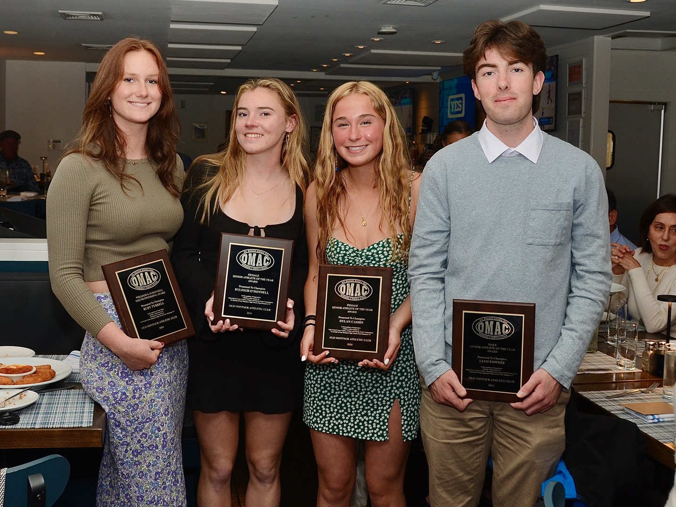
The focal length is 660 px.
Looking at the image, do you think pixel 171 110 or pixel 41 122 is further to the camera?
pixel 41 122

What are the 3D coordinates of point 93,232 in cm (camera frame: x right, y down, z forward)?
(-69, -6, 187)

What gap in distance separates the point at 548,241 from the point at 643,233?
87.1 inches

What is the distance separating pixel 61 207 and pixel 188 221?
1.36 ft

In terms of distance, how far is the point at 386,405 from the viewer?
2.03m

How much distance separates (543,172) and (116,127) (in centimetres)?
123

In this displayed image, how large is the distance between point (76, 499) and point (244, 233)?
5.16 feet

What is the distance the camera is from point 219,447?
2.14 m

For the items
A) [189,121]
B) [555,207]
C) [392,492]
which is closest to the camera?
[555,207]

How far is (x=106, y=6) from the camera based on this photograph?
637cm

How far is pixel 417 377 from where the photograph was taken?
2.06m

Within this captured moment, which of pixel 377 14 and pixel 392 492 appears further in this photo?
pixel 377 14

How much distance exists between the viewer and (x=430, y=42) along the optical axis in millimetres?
8358

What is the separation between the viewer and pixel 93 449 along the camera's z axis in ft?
9.46

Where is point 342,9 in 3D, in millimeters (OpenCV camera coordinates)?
(47, -2297, 6207)

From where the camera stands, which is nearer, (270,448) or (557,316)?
(557,316)

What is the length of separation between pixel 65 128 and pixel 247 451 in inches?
461

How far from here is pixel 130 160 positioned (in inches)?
77.9

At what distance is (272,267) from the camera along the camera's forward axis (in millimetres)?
1991

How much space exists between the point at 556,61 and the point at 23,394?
8.04 m

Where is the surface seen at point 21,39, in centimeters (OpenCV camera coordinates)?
(-432, -292, 900)

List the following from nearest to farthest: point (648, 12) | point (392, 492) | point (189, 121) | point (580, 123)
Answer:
1. point (392, 492)
2. point (648, 12)
3. point (580, 123)
4. point (189, 121)

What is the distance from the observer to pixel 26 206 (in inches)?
306
